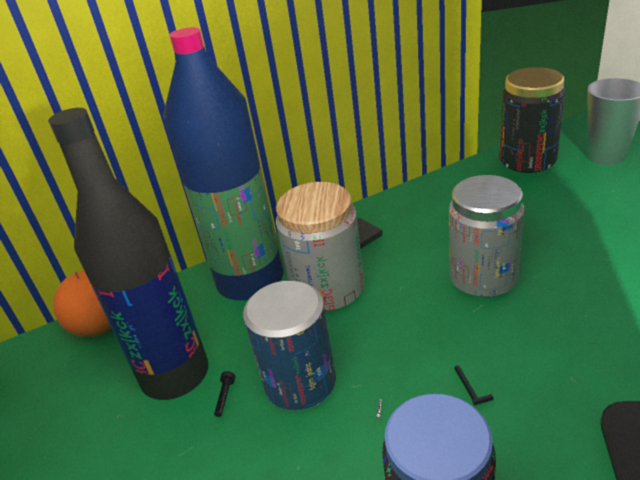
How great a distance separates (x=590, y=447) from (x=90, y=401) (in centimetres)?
48.7

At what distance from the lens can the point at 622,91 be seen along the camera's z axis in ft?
2.756

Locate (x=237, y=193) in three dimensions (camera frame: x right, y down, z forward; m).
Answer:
(-0.089, -0.050, 0.634)

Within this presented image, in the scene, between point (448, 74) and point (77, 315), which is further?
point (448, 74)

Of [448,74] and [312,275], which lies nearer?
[312,275]

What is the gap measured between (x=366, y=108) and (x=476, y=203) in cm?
63.6

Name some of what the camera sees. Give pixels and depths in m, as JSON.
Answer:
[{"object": "jar", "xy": [485, 235], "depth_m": 0.612}]

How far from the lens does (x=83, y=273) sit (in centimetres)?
68.3

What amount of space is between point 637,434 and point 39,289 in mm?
967

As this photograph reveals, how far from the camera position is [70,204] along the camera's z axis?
102.0 cm

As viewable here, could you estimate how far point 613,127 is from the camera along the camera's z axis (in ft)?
2.657

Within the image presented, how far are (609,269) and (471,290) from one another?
0.540ft

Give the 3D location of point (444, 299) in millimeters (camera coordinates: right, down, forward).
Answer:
(142, 68, 675)

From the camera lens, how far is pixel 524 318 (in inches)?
25.01

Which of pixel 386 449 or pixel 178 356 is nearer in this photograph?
pixel 386 449

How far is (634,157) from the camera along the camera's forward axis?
0.859 meters

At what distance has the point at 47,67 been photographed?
90.0cm

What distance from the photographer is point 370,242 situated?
778mm
